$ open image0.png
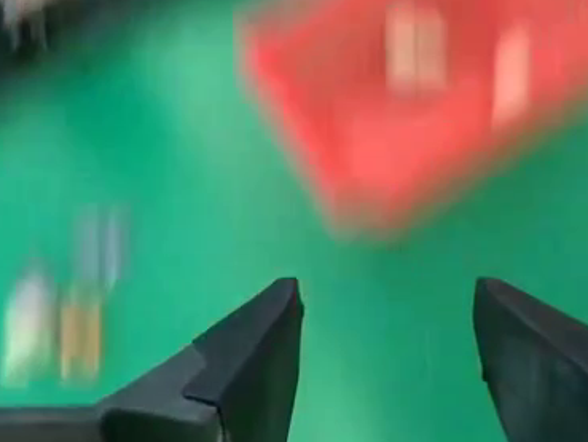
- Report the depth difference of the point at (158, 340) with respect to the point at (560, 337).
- 18.4 cm.
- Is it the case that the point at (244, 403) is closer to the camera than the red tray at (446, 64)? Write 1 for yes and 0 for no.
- 1
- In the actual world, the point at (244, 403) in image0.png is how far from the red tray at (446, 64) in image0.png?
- 23.1 cm.
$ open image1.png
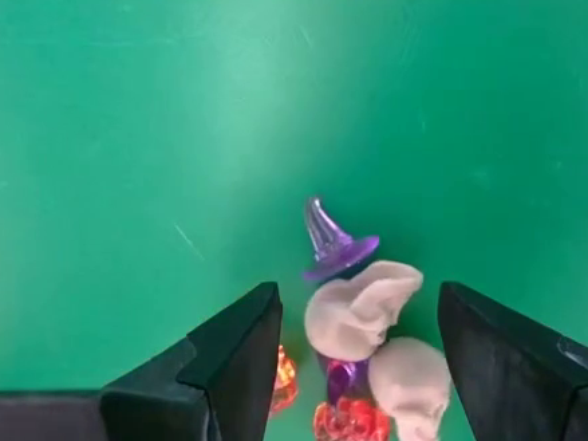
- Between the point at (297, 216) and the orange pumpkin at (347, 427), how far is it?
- 5.4 cm.
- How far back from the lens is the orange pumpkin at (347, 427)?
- 10.7 cm.
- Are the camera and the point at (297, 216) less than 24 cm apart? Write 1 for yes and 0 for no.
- 1
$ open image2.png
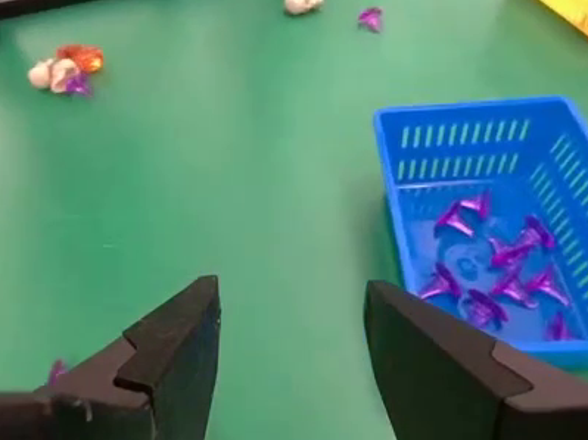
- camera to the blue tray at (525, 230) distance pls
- 29.4 cm.
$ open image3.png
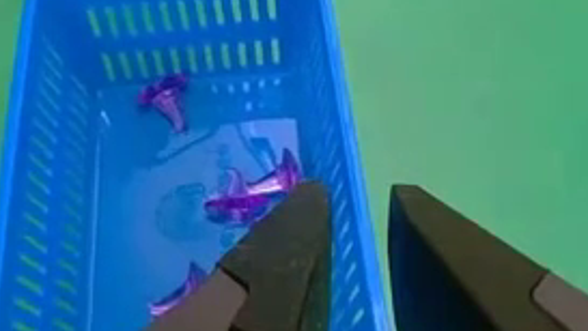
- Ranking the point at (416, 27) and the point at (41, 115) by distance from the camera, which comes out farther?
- The point at (416, 27).
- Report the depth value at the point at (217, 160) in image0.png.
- 28.2 cm.
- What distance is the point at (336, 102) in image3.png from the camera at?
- 22.7 cm.
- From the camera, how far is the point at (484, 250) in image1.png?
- 10.6 cm.
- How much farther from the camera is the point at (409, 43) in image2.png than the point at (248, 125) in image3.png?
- 13.2 cm.
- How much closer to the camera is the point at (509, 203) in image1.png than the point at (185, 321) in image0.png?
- 15.3 cm.
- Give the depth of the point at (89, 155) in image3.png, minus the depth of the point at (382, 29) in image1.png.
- 18.3 cm.
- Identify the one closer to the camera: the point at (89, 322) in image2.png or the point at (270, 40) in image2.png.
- The point at (89, 322) in image2.png.
